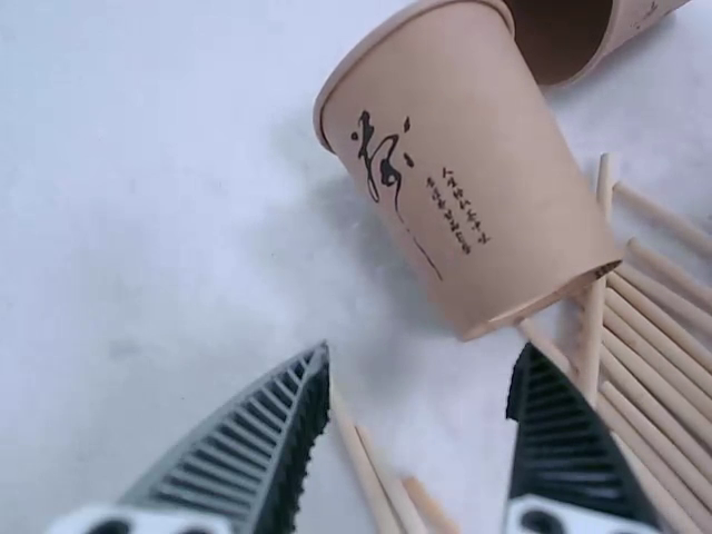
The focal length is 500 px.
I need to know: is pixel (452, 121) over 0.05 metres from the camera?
yes
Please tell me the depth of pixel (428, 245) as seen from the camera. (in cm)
13.2 centimetres
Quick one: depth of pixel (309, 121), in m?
0.200 metres
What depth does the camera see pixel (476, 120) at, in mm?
125 millimetres
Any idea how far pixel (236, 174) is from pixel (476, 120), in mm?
101 millimetres
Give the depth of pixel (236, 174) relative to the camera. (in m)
0.194 metres
